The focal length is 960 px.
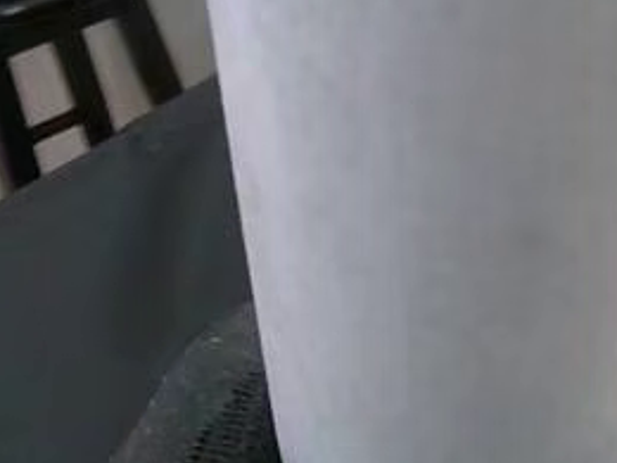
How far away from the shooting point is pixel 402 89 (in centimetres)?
5.1

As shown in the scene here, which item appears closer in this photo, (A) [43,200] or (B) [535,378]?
(B) [535,378]

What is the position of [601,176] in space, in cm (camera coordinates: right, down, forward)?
(1.6, -0.3, 5.0)

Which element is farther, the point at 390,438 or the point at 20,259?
the point at 20,259

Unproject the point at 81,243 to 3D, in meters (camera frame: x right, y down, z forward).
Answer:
(-0.088, 0.005, 0.387)

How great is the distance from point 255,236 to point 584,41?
0.078 feet

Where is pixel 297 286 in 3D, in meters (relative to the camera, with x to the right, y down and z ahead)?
(-0.001, 0.003, 0.058)

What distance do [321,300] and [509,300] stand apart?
0.037 feet

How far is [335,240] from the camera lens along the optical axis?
0.06 metres

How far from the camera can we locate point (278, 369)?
6.4 cm

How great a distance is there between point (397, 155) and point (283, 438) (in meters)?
0.03

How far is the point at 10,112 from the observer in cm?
89.4

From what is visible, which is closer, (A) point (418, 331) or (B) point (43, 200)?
(A) point (418, 331)

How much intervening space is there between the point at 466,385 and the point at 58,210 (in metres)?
0.38

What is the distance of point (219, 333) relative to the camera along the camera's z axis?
3.20 inches

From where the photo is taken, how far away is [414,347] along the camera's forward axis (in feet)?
0.18

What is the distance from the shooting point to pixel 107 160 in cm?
45.2

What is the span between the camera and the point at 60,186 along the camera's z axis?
435 mm

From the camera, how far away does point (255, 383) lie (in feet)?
0.24

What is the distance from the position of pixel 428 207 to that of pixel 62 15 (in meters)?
0.89
